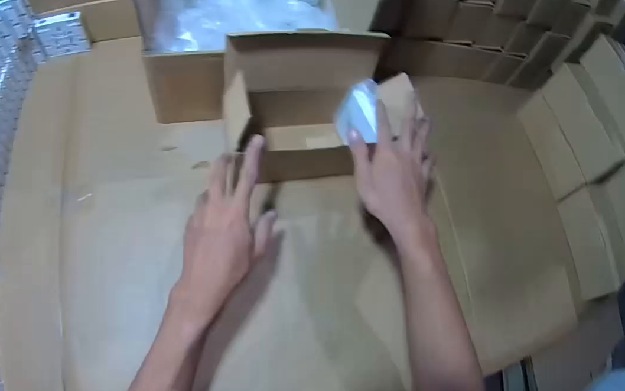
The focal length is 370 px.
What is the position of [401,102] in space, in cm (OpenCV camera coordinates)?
(12.3, -12.2, 47.0)

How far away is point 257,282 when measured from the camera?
18.13 inches

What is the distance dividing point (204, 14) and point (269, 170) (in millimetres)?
245

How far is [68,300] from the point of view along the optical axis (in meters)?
0.384

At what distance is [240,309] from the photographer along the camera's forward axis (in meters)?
0.441

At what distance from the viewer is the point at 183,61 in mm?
426

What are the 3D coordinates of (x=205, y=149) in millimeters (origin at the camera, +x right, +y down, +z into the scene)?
(-161, -71, 536)

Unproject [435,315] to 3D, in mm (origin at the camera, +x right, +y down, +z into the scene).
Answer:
(140, 125, 367)

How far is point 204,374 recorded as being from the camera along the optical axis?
39.5 cm

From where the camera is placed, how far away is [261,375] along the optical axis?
41.1cm

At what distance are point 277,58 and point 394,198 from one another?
0.218 m

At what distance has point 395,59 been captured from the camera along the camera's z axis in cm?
60.1

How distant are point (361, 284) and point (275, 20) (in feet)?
1.340

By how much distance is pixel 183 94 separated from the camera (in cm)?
45.7

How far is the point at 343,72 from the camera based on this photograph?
48.8 centimetres

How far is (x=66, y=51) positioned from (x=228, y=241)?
1.658ft
